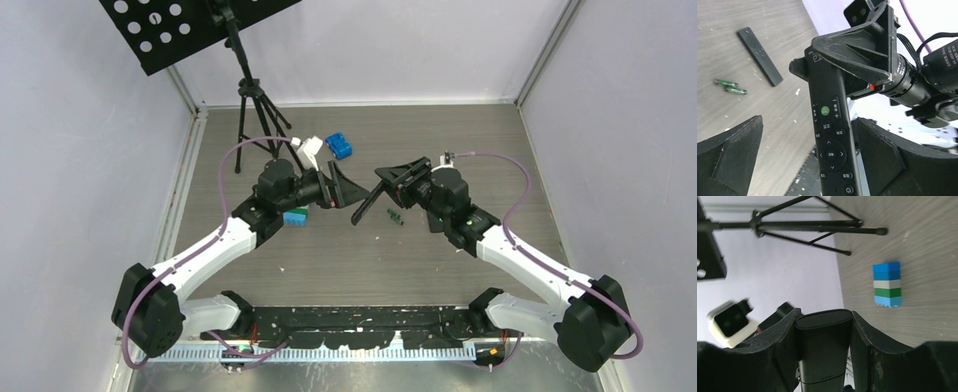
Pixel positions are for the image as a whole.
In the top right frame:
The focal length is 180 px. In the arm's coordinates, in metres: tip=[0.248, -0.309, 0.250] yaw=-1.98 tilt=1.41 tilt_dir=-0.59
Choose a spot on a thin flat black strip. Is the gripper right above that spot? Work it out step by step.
Thin flat black strip: pixel (759, 56)
Going straight down, the gripper lands at: (699, 150)
Offset right in the picture ≈ 0.068 m
Offset up in the picture ≈ 0.226 m
Picture right, in the arm's axes = (cos(yaw), sin(yaw)) = (cos(-1.98), sin(-1.98)) = (-0.398, -0.917)
Picture up, in the arm's axes = (-sin(yaw), cos(yaw)) = (0.917, -0.398)
Move = offset right × picture right + offset up × picture up = 0.068 × (-0.398, -0.917) + 0.226 × (0.917, -0.398) = (0.180, -0.152) m
Goal = tip + move = (0.248, -0.309) + (0.180, -0.152) = (0.428, -0.461) m
Length of the move = √(0.180² + (-0.152)²) = 0.236 m
Lined up (within 0.02 m)? 0.236 ≥ 0.02, so no
